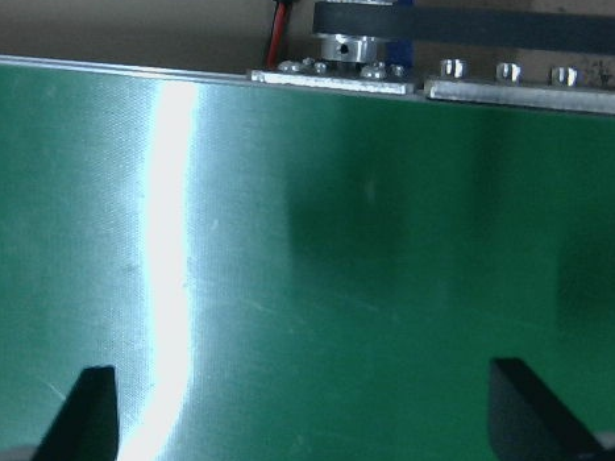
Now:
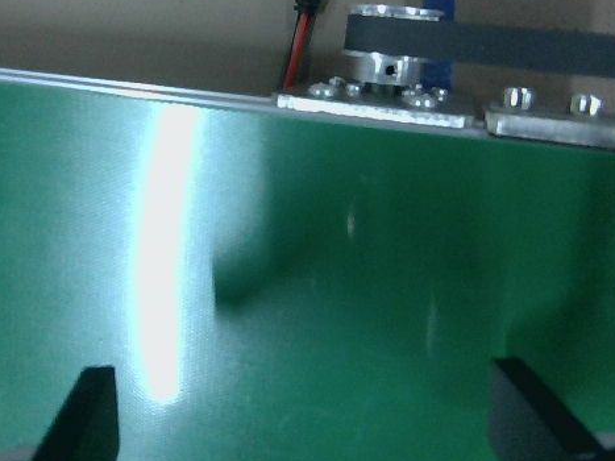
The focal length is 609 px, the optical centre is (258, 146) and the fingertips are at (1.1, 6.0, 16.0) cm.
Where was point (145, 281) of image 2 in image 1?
[153, 255]
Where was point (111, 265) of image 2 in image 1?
[121, 241]
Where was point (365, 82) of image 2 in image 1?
[331, 60]
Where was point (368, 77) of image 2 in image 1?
[333, 55]
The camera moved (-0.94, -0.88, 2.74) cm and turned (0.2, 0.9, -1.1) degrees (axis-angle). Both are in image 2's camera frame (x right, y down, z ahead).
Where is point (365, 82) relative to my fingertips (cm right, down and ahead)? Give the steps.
Match in image 1: (331, 60)
Lens distortion: small
Without the rotation = (331, 60) rotated by (-0.2, -0.9, 1.1) degrees = (323, 64)
Shift in x = 323 - 365 = -42 px
Pixels from centre = 323 - 258 = 65 px
Depth = (focal length * move right - pixels from centre * move ahead) / shift = (609 * (-0.94) - 65 * 2.74) / (-42) = (-572.46 - 178.1) / (-42) = -750.56 / (-42) = 17.9 cm
Right of the camera = (x - centre x) * depth / focal length = (365 - 258) * 17.9 / 609 = 3.1 cm
Down from the camera = (y - centre y) * depth / focal length = (82 - 146) * 17.9 / 609 = -1.9 cm
From the fingertips = (right, down, depth) - fingertips = (3.1, -1.9, 17.9) - (1.1, 6.0, 16.0) = (2.0, -7.9, 1.9) cm
Is that point where the fingertips would close? no
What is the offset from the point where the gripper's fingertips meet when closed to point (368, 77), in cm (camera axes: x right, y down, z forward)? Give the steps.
Match in image 1: (333, 55)
Lens distortion: small
Without the rotation = (333, 55) rotated by (-0.2, -0.9, 1.1) degrees = (325, 59)
Shift in x = 325 - 368 = -43 px
Pixels from centre = 325 - 258 = 67 px
Depth = (focal length * move right - pixels from centre * move ahead) / shift = (609 * (-0.94) - 67 * 2.74) / (-43) = (-572.46 - 183.58) / (-43) = -756.04 / (-43) = 17.6 cm
Right of the camera = (x - centre x) * depth / focal length = (368 - 258) * 17.6 / 609 = 3.2 cm
Down from the camera = (y - centre y) * depth / focal length = (77 - 146) * 17.6 / 609 = -2.0 cm
From the fingertips = (right, down, depth) - fingertips = (3.2, -2.0, 17.6) - (1.1, 6.0, 16.0) = (2.1, -8.0, 1.6) cm
Is that point where the fingertips would close? no
